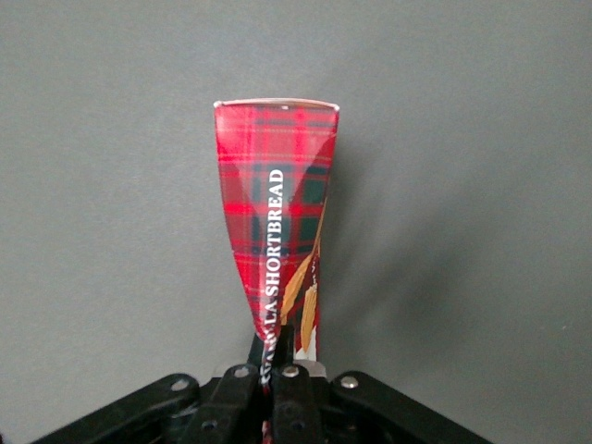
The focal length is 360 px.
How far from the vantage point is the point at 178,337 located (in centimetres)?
24.5

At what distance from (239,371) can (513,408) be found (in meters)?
0.229

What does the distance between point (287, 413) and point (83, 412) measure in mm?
236

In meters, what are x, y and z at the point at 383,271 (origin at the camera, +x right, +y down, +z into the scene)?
(0.056, 0.030, 0.237)

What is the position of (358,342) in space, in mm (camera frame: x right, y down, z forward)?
(41, 79, 244)

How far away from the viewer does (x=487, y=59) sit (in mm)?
218

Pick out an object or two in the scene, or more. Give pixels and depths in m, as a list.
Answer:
- red cookie box (277, 212): 0.117 m

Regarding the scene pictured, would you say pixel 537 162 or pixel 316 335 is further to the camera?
pixel 537 162

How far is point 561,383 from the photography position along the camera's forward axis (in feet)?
0.805

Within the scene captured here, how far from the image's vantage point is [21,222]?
0.776 ft

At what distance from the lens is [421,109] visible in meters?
0.223

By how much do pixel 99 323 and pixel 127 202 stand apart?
8.6 centimetres

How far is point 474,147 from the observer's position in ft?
0.741

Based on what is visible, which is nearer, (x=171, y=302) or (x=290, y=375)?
(x=290, y=375)

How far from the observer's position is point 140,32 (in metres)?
0.220

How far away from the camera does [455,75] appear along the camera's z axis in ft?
0.722

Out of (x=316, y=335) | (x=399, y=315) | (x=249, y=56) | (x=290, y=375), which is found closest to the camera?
(x=290, y=375)
